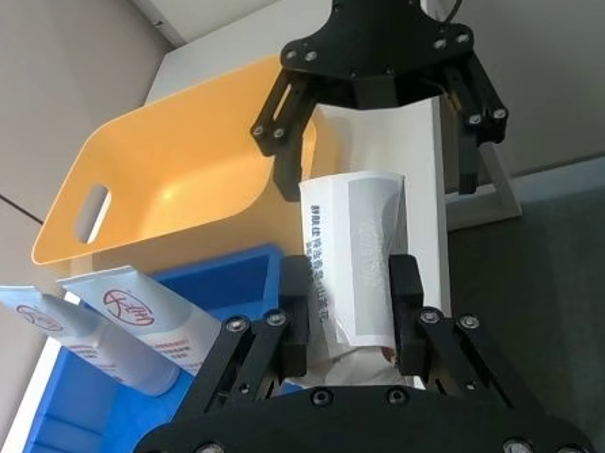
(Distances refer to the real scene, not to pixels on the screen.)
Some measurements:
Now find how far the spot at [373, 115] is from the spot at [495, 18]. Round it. 0.36 meters.
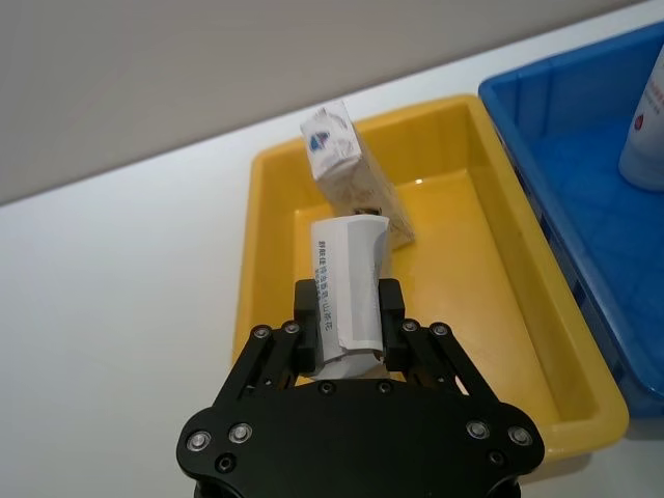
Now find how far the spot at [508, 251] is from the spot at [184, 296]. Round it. 0.27 meters.
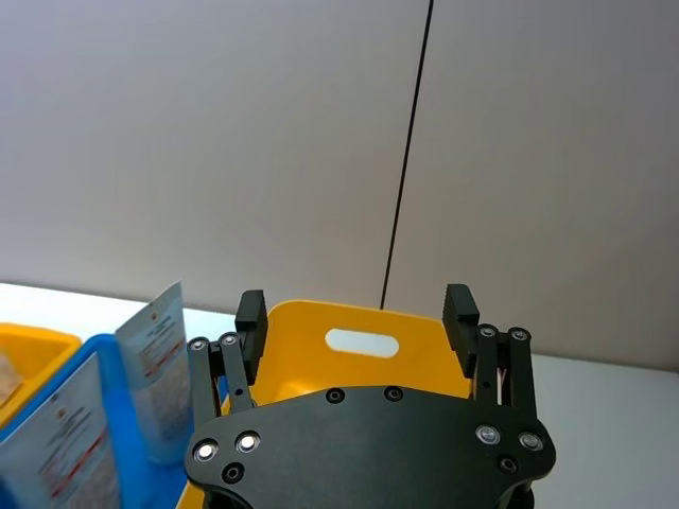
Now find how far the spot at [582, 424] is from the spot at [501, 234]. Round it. 0.25 meters.
